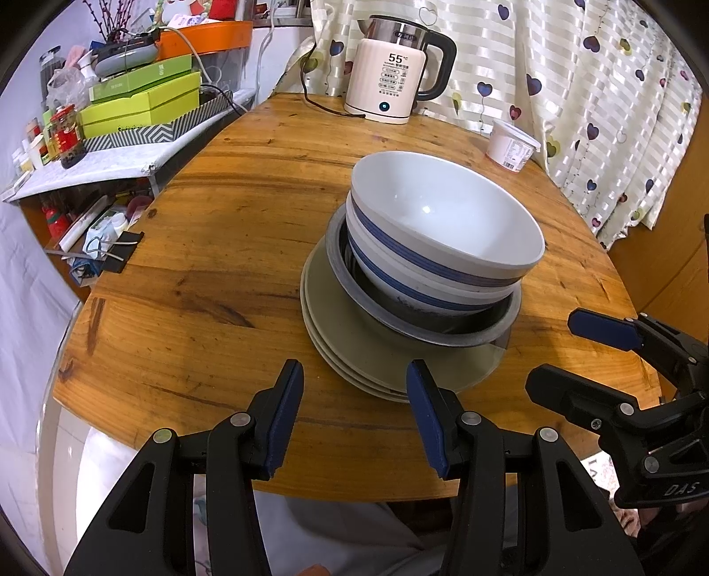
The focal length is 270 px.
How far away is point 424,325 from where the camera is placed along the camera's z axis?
13.7cm

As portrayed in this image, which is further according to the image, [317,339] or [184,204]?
[184,204]

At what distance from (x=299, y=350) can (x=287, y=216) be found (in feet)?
0.442

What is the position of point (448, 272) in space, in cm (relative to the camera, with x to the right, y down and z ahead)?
(3.8, -1.0, 10.3)

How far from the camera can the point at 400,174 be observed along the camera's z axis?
0.158 metres

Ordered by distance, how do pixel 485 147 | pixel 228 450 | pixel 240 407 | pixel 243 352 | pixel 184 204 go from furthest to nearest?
pixel 485 147
pixel 184 204
pixel 243 352
pixel 240 407
pixel 228 450

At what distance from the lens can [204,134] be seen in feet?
1.336

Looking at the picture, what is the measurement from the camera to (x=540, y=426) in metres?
0.163

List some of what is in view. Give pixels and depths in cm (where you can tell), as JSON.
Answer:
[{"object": "white blue-banded ceramic bowls", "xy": [443, 239]}, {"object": "grey metal basin", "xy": [426, 318], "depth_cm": 13.1}, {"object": "round wooden desk", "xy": [231, 231], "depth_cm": 22.5}]

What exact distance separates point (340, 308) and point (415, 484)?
120mm

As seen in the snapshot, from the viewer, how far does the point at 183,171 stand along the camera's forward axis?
0.900 ft

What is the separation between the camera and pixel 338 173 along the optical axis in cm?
30.7

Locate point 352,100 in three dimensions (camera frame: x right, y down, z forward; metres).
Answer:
(-0.001, -0.407, 0.457)

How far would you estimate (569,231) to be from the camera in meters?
0.375

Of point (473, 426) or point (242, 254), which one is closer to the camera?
point (473, 426)

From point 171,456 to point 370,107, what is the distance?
0.581 m

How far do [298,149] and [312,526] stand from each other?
0.452 meters

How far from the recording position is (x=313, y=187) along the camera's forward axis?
11.10 inches
